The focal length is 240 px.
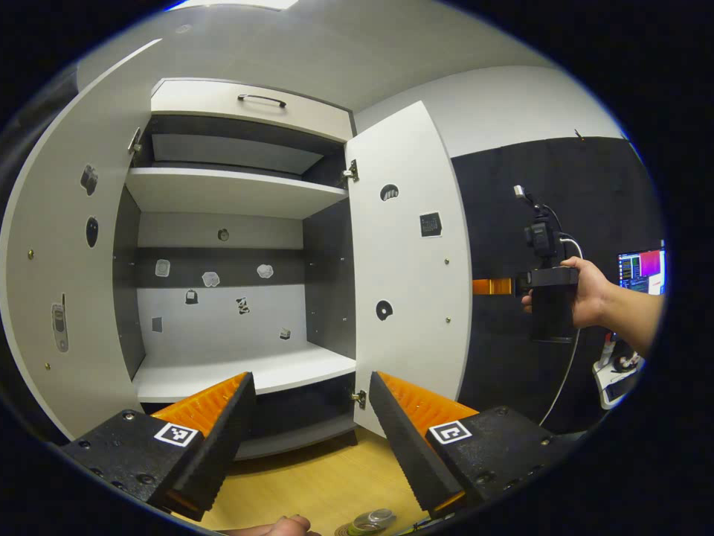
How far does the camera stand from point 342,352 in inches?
22.05

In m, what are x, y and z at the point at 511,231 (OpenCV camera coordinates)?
(0.869, -0.227, 1.103)

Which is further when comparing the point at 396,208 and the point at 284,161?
the point at 284,161

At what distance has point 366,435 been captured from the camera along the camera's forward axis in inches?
22.12

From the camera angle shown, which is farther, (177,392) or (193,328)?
(193,328)

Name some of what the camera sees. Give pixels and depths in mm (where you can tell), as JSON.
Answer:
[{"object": "wooden table", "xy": [312, 484]}, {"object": "shelves", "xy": [238, 190], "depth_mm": 433}, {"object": "coaster", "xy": [349, 530]}, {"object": "cabinet", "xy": [238, 283], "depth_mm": 580}]

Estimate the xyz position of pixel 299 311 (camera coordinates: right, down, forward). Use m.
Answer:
(-0.172, 0.151, 0.694)

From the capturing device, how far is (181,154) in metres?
0.438

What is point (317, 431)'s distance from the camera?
44.1 centimetres

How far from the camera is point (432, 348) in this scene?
346 millimetres

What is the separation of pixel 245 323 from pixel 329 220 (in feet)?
1.289

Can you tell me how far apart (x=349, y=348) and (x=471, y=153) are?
1.426m

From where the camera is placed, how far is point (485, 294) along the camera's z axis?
1163mm

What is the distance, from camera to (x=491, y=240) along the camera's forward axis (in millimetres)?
1217

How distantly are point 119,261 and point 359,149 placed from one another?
57.7 centimetres

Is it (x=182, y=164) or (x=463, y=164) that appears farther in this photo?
(x=463, y=164)

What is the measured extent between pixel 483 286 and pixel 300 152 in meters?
1.125

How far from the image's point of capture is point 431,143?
35.2 cm
